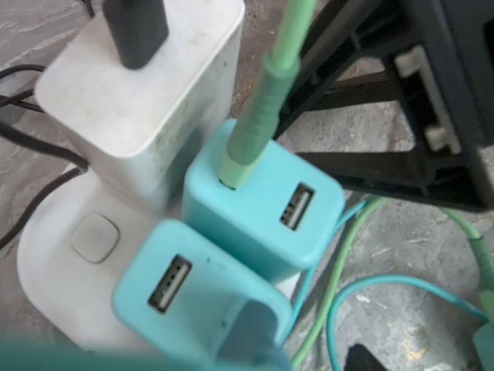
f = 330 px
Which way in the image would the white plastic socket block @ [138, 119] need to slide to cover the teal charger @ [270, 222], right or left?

right

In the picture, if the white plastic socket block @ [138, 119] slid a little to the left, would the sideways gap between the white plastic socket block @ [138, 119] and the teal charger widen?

yes

